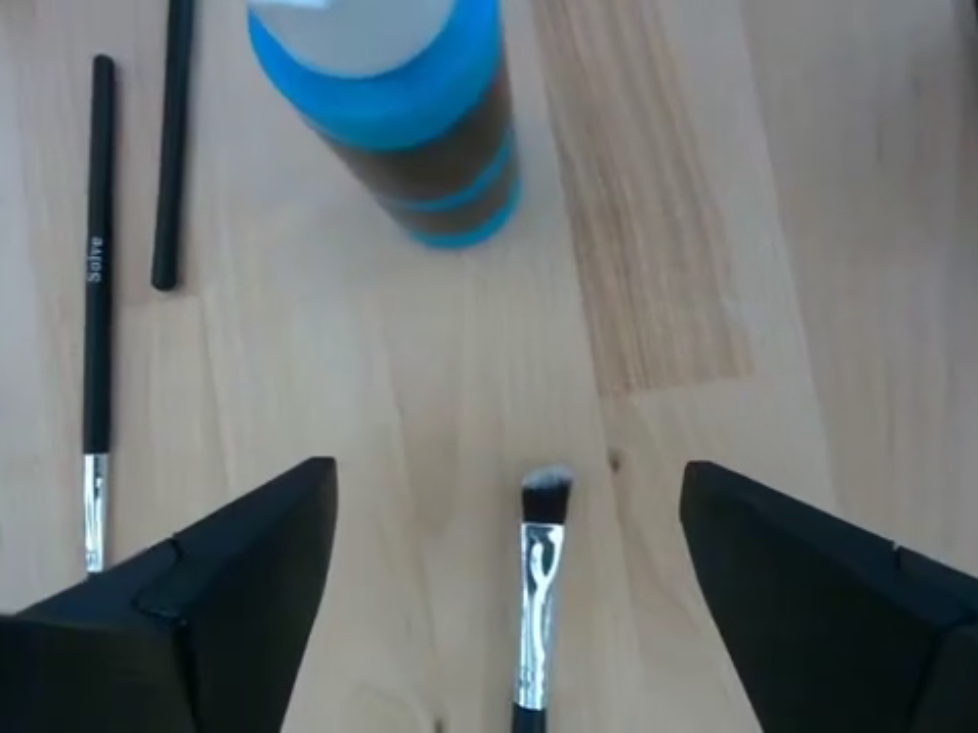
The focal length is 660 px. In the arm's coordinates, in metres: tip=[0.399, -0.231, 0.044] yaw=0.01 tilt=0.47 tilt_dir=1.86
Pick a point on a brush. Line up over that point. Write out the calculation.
Brush: at (547, 485)
Where the gripper would land: (517, 474)
Error right in the image ≈ 0.007 m
Error up in the image ≈ -0.002 m
Image right, in the arm's axes = (cos(yaw), sin(yaw)) = (cos(0.01), sin(0.01)) = (1.000, 0.010)
Image up, in the arm's axes = (-sin(yaw), cos(yaw)) = (-0.010, 1.000)
Move = error right × image right + error up × image up = 0.007 × (1.000, 0.010) + (-0.002) × (-0.010, 1.000) = (0.007, -0.002) m
Goal = tip + move = (0.399, -0.231) + (0.007, -0.002) = (0.406, -0.233) m
Distance to move = √(0.007² + (-0.002)²) = 0.007 m
Lined up before moving (within 0.02 m)? 0.007 < 0.02, so yes
